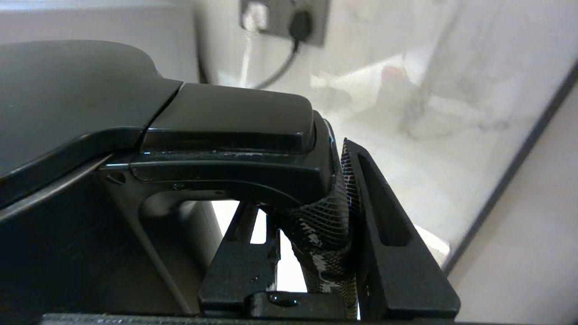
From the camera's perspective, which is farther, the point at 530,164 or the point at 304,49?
the point at 304,49

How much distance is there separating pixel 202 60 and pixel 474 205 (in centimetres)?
58.5

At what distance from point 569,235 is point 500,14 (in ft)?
0.838

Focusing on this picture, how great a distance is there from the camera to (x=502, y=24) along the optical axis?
287mm

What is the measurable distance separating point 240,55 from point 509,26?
42.1 cm

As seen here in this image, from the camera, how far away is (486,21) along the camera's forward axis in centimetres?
29.4

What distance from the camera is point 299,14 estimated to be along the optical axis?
1.425ft

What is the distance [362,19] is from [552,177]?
0.287m

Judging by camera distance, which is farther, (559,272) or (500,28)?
(559,272)

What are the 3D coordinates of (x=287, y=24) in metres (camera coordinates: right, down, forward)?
(0.001, -0.222, 0.456)

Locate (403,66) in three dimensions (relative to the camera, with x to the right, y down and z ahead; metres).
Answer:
(0.149, -0.126, 0.367)

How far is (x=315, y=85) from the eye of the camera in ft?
1.541

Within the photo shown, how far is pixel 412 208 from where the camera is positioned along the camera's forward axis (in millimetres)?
446

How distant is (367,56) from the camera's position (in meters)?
0.393

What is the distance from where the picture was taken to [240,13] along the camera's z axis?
0.510 metres

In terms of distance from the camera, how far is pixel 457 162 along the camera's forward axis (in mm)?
371

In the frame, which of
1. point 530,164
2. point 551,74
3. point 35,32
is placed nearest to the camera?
point 551,74
